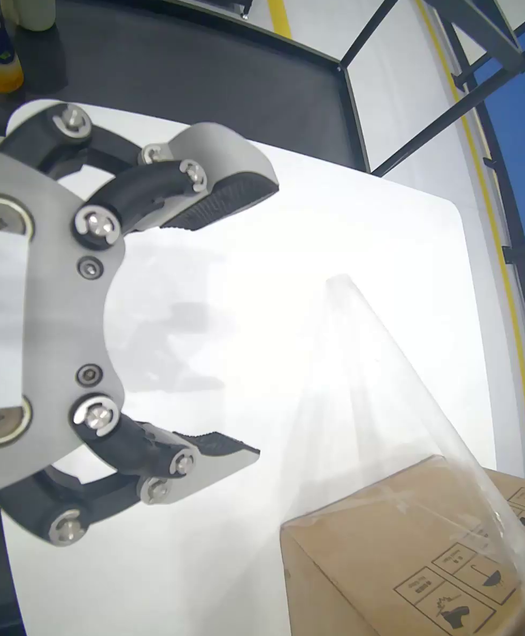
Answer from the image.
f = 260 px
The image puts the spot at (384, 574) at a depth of 15.6 cm.
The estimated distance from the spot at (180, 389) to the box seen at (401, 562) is 20.9 cm.
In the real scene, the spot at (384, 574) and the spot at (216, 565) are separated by 13.4 cm, point to point.
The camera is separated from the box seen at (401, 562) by 16.4 cm.
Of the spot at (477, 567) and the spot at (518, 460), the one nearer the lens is the spot at (477, 567).
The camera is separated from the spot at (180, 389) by 21.1 cm.
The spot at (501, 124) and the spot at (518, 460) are 242.1 cm apart.
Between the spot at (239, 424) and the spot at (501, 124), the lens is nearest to the spot at (239, 424).
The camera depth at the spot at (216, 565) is 20.0 cm.
